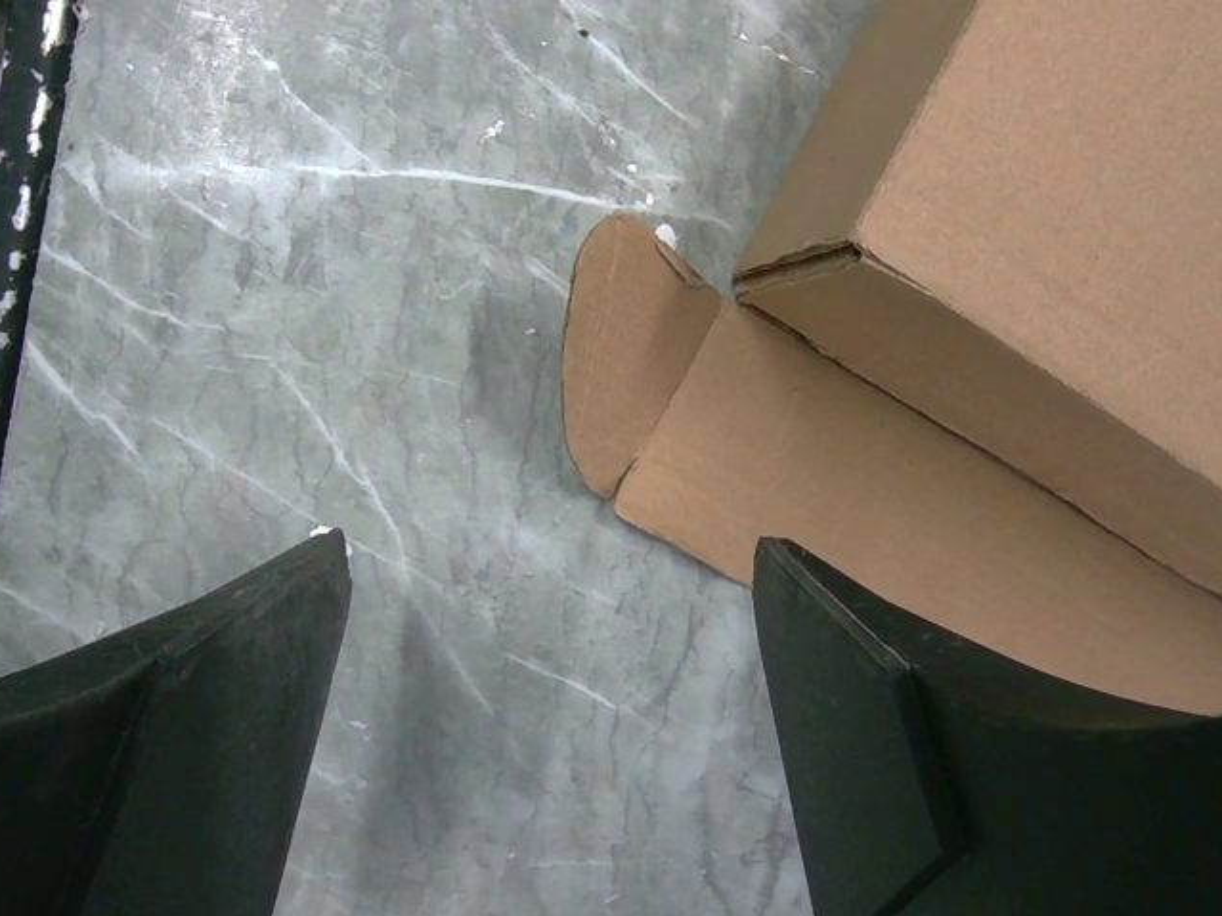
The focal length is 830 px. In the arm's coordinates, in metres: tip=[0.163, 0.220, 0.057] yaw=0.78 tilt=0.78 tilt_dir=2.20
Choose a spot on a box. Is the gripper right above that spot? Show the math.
Box: at (1066, 243)
Spot straight below the gripper: (529, 510)
Gap right in the image ≈ 0.088 m
Gap up in the image ≈ 0.055 m
Image right, in the arm's axes = (cos(yaw), sin(yaw)) = (cos(0.78), sin(0.78)) = (0.711, 0.703)
Image up, in the arm's axes = (-sin(yaw), cos(yaw)) = (-0.703, 0.711)
Move = gap right * image right + gap up * image up = 0.088 * (0.711, 0.703) + 0.055 * (-0.703, 0.711) = (0.024, 0.101) m
Goal = tip + move = (0.163, 0.220) + (0.024, 0.101) = (0.187, 0.321) m
Length of the move = sqrt(0.024^2 + 0.101^2) = 0.104 m
Lined up (within 0.02 m)? 0.104 >= 0.02, so no
